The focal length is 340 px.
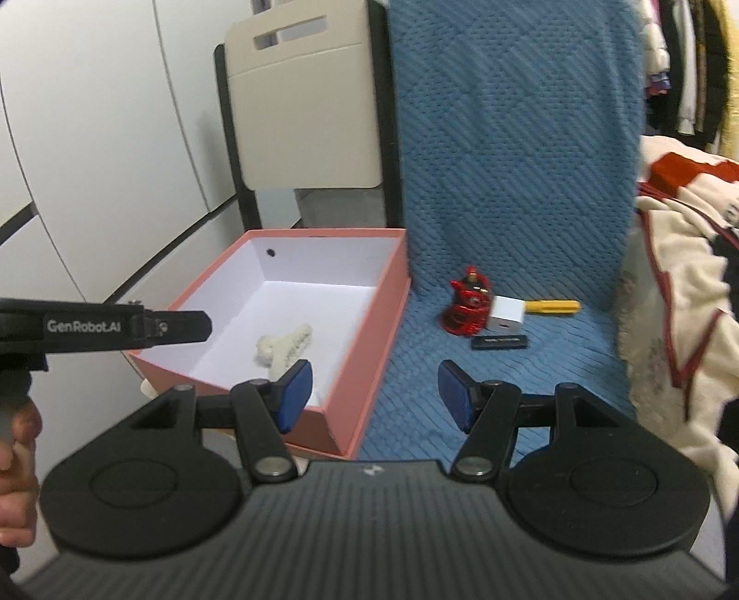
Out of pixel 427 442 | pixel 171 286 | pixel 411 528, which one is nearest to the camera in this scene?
pixel 411 528

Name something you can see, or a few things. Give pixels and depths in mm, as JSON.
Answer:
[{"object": "yellow stick", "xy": [552, 306], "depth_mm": 500}, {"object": "flat black bar", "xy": [500, 342], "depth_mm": 474}, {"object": "white cube", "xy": [505, 316], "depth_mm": 490}, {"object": "blue cover", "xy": [508, 139], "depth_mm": 425}, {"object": "red figurine", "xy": [468, 307], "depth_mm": 483}]

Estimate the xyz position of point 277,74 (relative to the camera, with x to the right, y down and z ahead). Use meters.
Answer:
(-0.170, -0.368, 0.497)

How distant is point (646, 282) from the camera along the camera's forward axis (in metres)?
0.378

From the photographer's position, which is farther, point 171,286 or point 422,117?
point 171,286

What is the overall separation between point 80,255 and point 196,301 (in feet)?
0.820

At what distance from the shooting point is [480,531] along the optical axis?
4.0 centimetres

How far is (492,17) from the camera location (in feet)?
1.102

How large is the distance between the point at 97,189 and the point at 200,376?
39.2cm

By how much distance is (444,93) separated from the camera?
418mm

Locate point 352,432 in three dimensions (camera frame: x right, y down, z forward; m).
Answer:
(-0.026, 0.163, 0.358)

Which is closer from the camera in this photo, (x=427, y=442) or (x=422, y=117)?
(x=427, y=442)

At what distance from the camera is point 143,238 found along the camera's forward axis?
56.8 cm

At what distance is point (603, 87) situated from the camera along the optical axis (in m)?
0.330

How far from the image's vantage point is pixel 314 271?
645 mm

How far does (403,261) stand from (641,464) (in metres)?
0.500

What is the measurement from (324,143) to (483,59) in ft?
0.958

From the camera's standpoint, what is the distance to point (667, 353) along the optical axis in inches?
11.02
